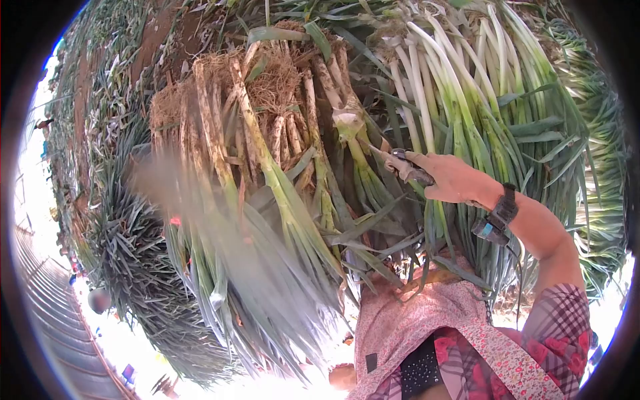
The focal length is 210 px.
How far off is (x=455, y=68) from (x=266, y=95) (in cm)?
47.0

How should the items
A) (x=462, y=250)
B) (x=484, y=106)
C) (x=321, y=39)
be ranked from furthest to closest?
(x=462, y=250), (x=321, y=39), (x=484, y=106)

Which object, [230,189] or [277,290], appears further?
[277,290]

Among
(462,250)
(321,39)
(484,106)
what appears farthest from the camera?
(462,250)

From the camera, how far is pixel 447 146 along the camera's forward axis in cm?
42.6

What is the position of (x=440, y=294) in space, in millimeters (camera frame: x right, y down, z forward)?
(314, 246, 470)

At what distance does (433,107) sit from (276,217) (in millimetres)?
481

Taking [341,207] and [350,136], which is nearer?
[350,136]

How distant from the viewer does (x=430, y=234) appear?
46.8 cm

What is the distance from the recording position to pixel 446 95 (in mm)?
389

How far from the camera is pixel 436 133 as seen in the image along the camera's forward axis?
18.48 inches

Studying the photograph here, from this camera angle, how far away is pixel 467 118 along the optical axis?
35.2cm

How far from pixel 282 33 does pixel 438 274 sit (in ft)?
2.475

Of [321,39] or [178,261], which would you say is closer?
[321,39]

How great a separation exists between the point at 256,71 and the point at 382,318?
0.718m

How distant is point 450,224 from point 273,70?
1.870 ft

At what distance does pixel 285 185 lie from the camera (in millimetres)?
403

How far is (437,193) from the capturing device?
305 millimetres

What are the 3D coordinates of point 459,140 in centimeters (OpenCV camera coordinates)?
(30.4, -15.1, 38.3)

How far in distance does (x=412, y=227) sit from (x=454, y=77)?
0.434 meters

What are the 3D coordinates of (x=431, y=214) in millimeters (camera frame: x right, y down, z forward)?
(256, 22, 462)

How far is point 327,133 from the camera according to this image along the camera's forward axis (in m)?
0.548

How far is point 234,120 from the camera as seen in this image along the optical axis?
1.240 ft
